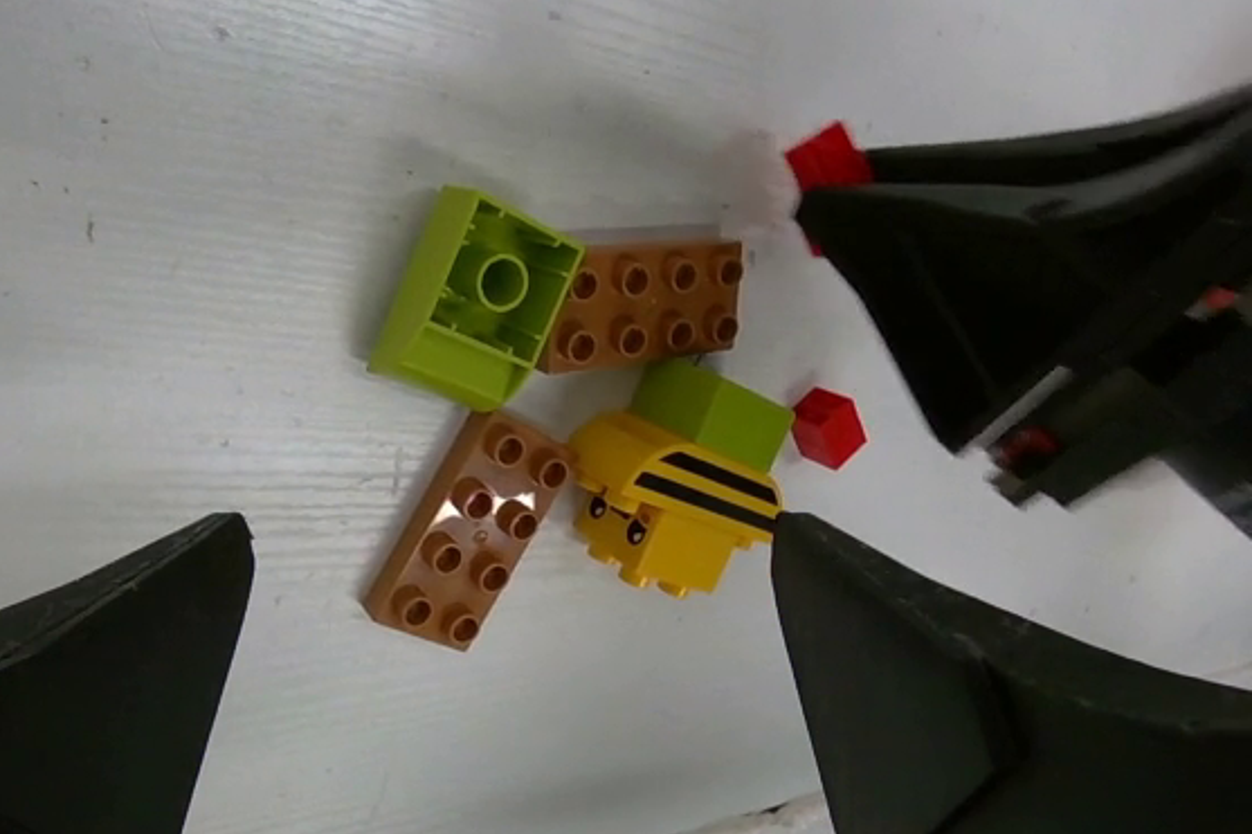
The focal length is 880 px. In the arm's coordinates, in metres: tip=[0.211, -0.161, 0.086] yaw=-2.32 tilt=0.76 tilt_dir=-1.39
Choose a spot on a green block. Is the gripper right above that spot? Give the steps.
Green block: pixel (491, 273)
Going straight down, the gripper lands at: (354, 420)
Gap right in the image ≈ 0.030 m
Gap up in the image ≈ 0.035 m
Image right, in the arm's axes = (cos(yaw), sin(yaw)) = (cos(-2.32), sin(-2.32)) = (-0.681, -0.732)
Image up, in the arm's axes = (-sin(yaw), cos(yaw)) = (0.732, -0.681)
Move = gap right × image right + gap up × image up = 0.030 × (-0.681, -0.732) + 0.035 × (0.732, -0.681) = (0.005, -0.046) m
New position = tip + move = (0.211, -0.161) + (0.005, -0.046) = (0.216, -0.207) m
Distance to move = √(0.005² + (-0.046)²) = 0.046 m
Lined up (within 0.02 m)? 0.046 ≥ 0.02, so no
